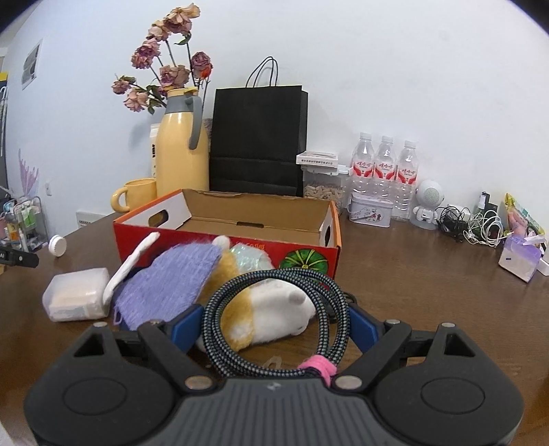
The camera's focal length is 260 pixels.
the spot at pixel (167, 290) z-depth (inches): 7.1
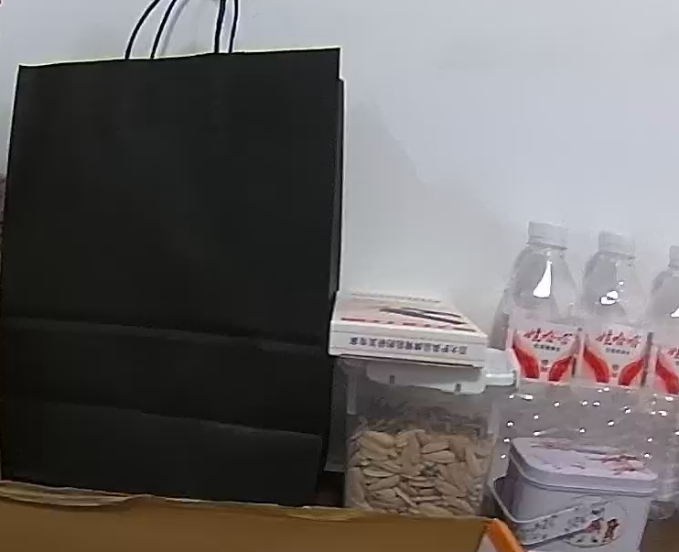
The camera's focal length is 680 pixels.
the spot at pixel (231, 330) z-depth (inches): 18.3
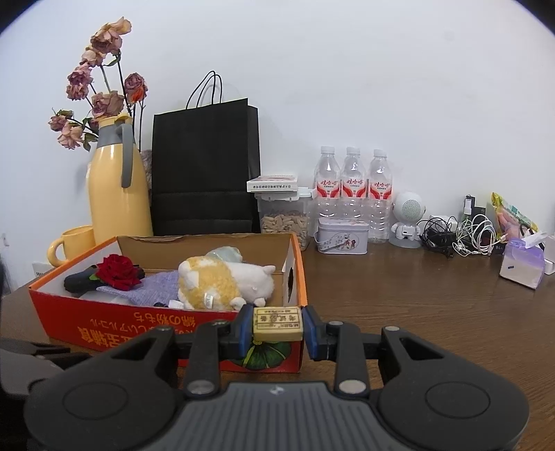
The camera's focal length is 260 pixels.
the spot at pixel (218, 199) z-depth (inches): 21.6
